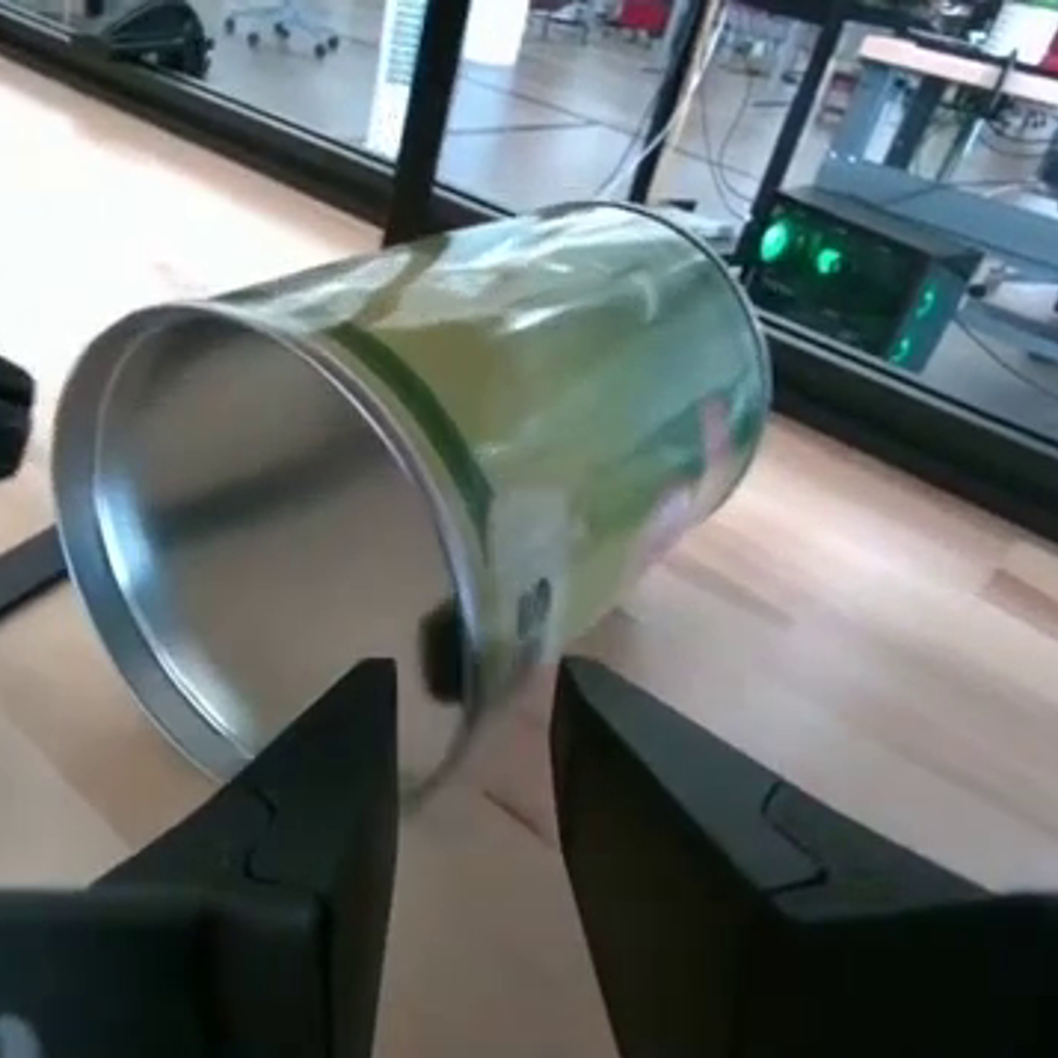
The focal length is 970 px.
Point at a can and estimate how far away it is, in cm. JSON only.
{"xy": [377, 413], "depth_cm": 9.7}
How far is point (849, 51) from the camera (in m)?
2.81
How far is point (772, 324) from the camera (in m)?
0.28
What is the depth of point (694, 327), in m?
0.14
